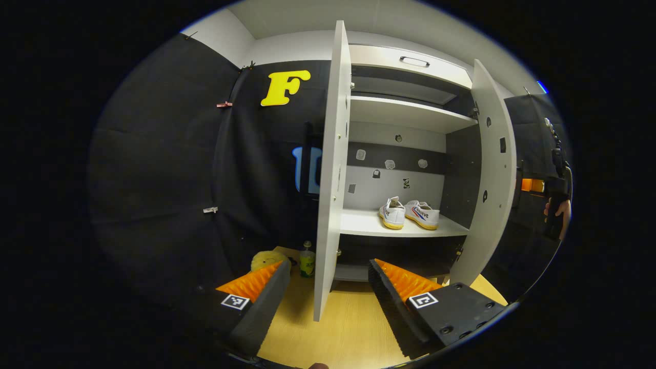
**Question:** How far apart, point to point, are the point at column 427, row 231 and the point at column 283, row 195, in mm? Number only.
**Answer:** 697

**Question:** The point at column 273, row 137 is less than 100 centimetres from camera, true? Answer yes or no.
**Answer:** yes

